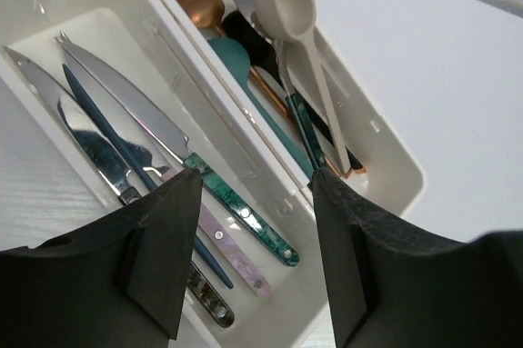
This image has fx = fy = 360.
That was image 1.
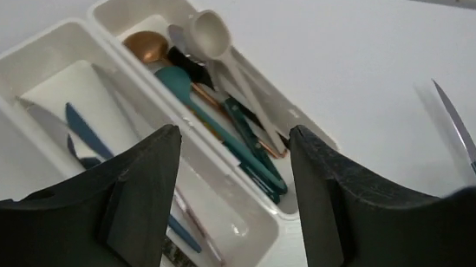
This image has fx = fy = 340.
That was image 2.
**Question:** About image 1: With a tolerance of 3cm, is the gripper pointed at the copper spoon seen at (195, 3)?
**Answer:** No.

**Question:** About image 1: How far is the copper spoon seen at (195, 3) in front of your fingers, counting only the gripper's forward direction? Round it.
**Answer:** Looks like 17cm.

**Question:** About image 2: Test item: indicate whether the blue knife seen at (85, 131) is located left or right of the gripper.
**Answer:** Left, that's it.

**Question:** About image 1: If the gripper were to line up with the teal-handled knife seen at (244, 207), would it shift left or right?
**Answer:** I'd say left.

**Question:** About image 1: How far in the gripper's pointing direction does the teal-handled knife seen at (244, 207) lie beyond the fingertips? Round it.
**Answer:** About 4cm.

